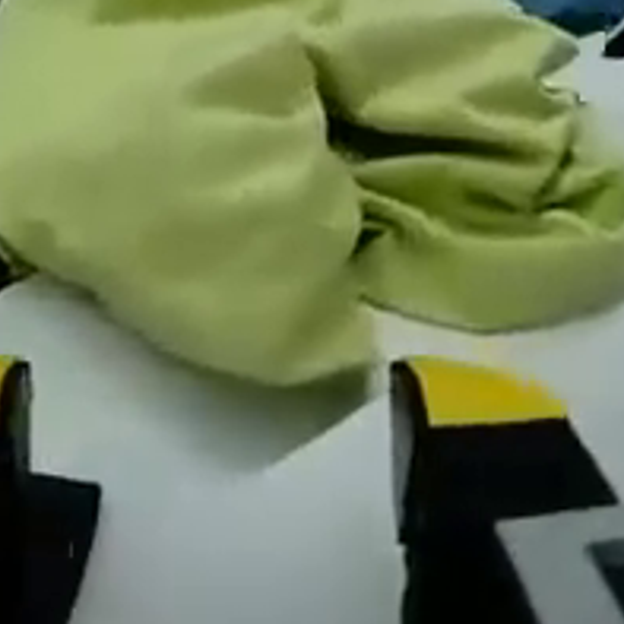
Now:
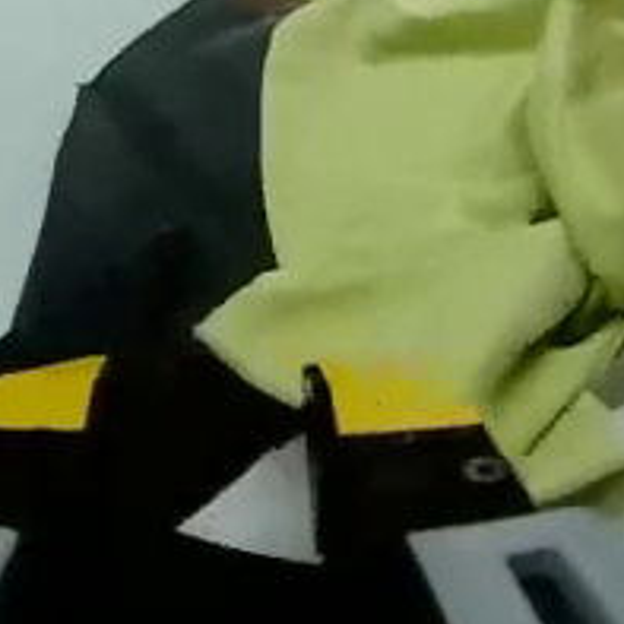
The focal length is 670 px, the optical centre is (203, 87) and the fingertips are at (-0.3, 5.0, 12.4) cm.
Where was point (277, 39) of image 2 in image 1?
[12, 11]
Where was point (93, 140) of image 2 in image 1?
out of view
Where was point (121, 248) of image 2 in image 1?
out of view
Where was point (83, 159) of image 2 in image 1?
out of view
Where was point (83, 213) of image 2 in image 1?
out of view
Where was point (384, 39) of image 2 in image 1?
[112, 1]
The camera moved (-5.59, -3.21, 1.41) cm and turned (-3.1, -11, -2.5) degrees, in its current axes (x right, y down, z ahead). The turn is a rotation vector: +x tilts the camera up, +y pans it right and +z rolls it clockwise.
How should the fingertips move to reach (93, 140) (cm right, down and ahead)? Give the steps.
Same point in image 1: out of view, so can't triangulate
Depth by eye: about 23.3 cm
Right of the camera = (x - centre x) * depth / focal length = (93 - 203) * 23.3 / 670 = -3.8 cm
Down from the camera = (y - centre y) * depth / focal length = (140 - 87) * 23.3 / 670 = 1.8 cm
From the fingertips = (right, down, depth) - fingertips = (-3.8, 1.8, 23.3) - (-0.3, 5.0, 12.4) = (-3.5, -3.2, 10.9) cm
Between the fingers? no
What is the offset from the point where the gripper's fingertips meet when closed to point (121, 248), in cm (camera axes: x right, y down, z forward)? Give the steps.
Same point in image 1: out of view, so can't triangulate
Depth by eye: about 19.2 cm
Right of the camera = (x - centre x) * depth / focal length = (121 - 203) * 19.2 / 670 = -2.3 cm
Down from the camera = (y - centre y) * depth / focal length = (248 - 87) * 19.2 / 670 = 4.6 cm
From the fingertips = (right, down, depth) - fingertips = (-2.3, 4.6, 19.2) - (-0.3, 5.0, 12.4) = (-2.0, -0.4, 6.8) cm
Between the fingers? no
